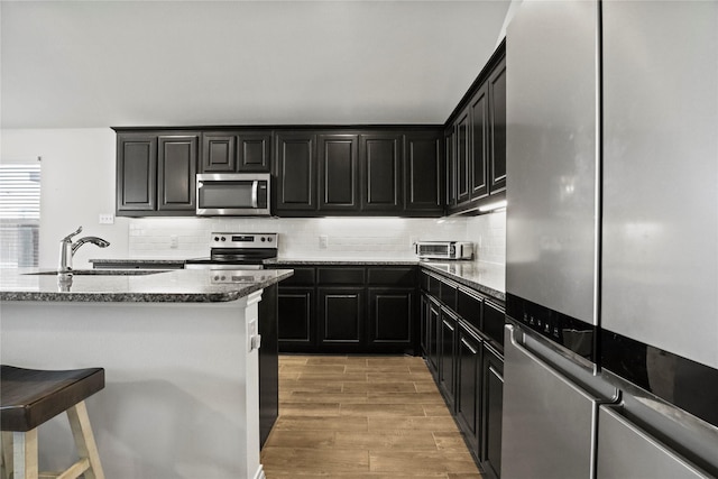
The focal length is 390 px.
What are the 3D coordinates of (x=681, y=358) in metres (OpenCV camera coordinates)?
(0.47, 0.17, 0.58)

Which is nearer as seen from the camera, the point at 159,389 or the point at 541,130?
the point at 541,130

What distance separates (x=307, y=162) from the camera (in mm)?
4262

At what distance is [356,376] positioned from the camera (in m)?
3.34

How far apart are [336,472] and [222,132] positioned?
357cm

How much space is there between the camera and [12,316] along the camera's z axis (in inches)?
62.7

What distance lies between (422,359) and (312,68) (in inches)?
115

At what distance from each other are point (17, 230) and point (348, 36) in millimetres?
4518

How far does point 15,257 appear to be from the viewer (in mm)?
4715

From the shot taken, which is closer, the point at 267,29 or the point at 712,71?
the point at 712,71

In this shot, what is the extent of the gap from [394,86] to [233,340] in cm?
296

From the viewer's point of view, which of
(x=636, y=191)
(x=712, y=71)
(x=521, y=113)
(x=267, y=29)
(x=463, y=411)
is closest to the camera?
(x=712, y=71)

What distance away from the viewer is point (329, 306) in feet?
13.0

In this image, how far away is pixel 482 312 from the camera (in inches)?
72.1

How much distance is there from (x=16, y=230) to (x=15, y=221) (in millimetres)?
109

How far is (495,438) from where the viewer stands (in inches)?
65.9

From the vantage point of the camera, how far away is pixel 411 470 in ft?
6.45

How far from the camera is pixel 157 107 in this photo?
4.17 m

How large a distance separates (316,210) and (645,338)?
376 centimetres

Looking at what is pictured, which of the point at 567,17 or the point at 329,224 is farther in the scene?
the point at 329,224

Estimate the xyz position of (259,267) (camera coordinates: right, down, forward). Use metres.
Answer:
(-1.00, 0.28, 3.97)

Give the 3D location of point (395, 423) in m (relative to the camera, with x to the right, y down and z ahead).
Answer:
(0.23, 1.14, 2.45)

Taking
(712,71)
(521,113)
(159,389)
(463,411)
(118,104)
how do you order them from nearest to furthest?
(712,71)
(521,113)
(159,389)
(463,411)
(118,104)
